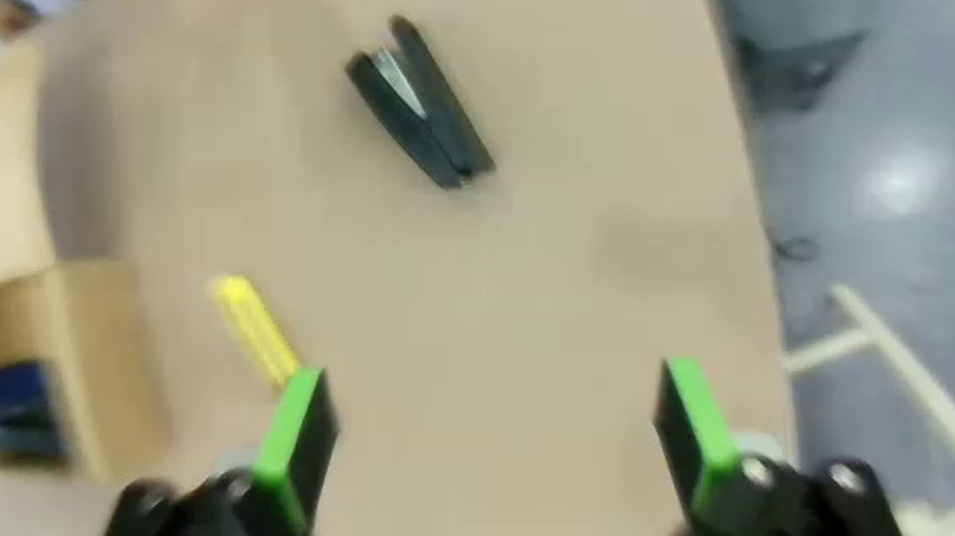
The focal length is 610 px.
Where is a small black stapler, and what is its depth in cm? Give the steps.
Pixel: (402, 84)
Edge pixels: (380, 49), (468, 181)
Span in the image = sqrt((468 - 380)**2 + (181 - 49)**2) = 159 px
Actual span ~ 10.8 cm
Depth = focal length * actual span / span in the image = 610 * 10.8 / 159 = 41.4 cm
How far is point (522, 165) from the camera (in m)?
0.40
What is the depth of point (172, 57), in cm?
46.5
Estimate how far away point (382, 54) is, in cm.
39.9
